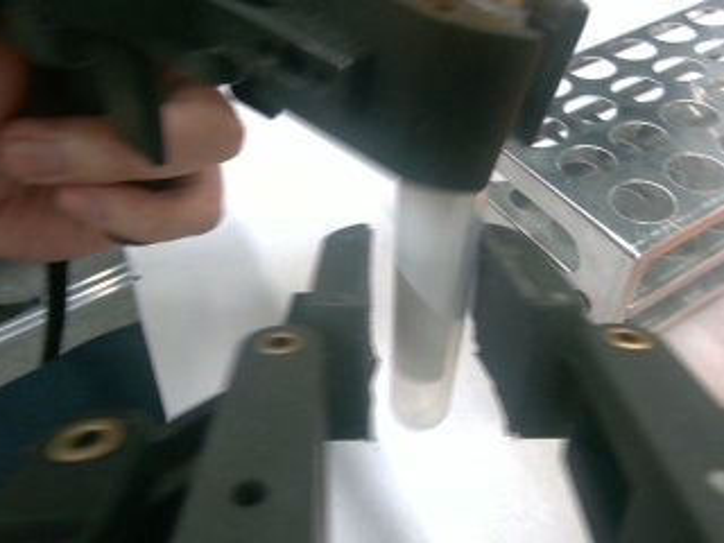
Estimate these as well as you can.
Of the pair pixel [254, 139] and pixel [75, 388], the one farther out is pixel [254, 139].
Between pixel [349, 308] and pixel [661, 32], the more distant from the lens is pixel [661, 32].
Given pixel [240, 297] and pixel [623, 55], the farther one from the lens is pixel [240, 297].
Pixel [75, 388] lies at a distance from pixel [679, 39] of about 13.6 inches.
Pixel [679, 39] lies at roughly 8.0 inches from the camera.
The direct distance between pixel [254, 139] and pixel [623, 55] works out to 9.1 inches.
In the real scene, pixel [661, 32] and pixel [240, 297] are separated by 9.0 inches, point to point.
